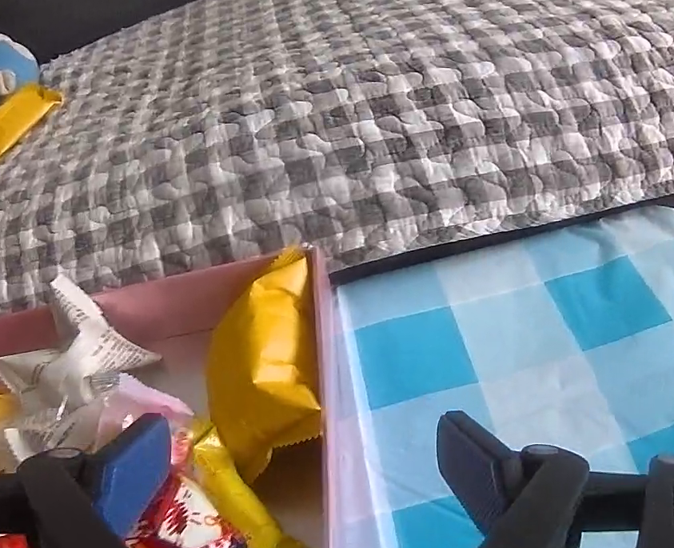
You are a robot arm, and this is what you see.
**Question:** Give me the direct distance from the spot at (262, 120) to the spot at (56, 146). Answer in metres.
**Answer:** approximately 0.221 metres

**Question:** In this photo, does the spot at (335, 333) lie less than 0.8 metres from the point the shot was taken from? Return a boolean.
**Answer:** true

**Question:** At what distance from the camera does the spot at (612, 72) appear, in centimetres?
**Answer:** approximately 35.8 centimetres

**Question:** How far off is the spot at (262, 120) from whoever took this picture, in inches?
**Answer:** approximately 15.1 inches

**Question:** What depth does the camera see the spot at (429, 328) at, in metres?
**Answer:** approximately 0.319 metres

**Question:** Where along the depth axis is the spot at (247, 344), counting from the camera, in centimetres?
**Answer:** approximately 26.4 centimetres

